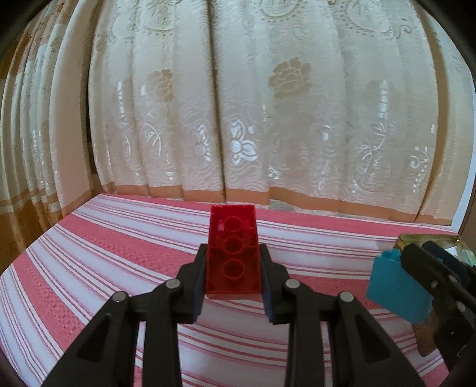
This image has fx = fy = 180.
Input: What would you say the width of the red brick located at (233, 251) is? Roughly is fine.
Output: Approx. 3 centimeters
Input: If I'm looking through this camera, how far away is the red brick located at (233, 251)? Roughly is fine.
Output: Approx. 11 centimeters
